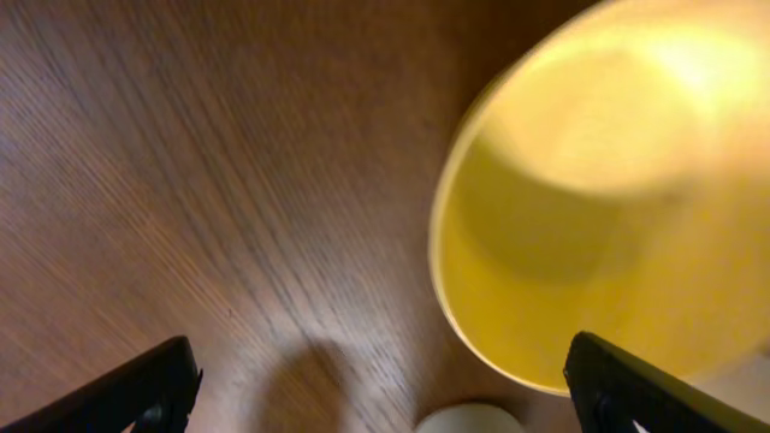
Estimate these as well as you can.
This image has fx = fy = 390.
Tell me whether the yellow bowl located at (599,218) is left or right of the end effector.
right

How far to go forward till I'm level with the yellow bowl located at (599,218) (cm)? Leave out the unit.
6.3

